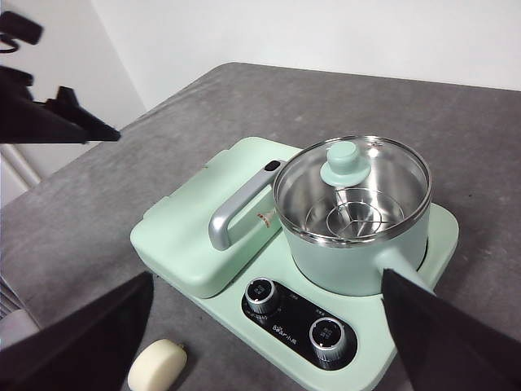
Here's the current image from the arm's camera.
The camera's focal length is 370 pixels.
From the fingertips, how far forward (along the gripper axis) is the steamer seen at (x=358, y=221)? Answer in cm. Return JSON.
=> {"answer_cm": 24.3}
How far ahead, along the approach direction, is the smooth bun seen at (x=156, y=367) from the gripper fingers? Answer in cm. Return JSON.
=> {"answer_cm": 19.4}
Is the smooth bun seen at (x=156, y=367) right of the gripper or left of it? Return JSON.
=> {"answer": "left"}
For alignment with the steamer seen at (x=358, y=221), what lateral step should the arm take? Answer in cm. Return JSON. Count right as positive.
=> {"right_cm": 9.5}
